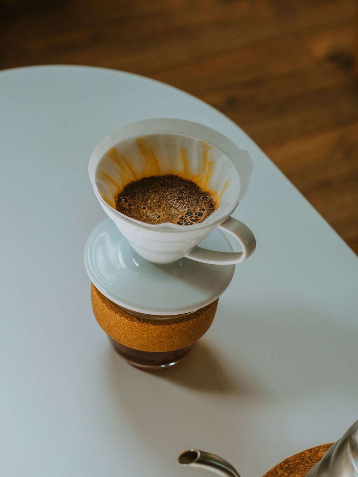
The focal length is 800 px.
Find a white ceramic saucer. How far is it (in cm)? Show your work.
Location: (151, 276)
Edge pixels: (84, 261), (226, 288)
Size in pixels = √((226 - 84)² + (288 - 261)²) = 145 px
Physical size ≈ 11.3 cm
Depth = focal length × physical size / size in pixels = 800 × 11.3 / 145 = 62.3 cm
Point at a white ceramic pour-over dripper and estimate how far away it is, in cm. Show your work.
Location: (184, 163)
Edge pixels: (106, 137), (254, 240)
Size in pixels = √((254 - 106)² + (240 - 137)²) = 180 px
Physical size ≈ 13.8 cm
Depth = focal length × physical size / size in pixels = 800 × 13.8 / 180 = 61.3 cm
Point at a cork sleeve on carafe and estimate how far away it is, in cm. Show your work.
Location: (150, 326)
Edge pixels: (96, 318), (205, 332)
Size in pixels = √((205 - 96)² + (332 - 318)²) = 110 px
Physical size ≈ 8.9 cm
Depth = focal length × physical size / size in pixels = 800 × 8.9 / 110 = 64.7 cm
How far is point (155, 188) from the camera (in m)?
0.62
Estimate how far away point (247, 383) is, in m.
0.71
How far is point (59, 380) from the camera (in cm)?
69.3
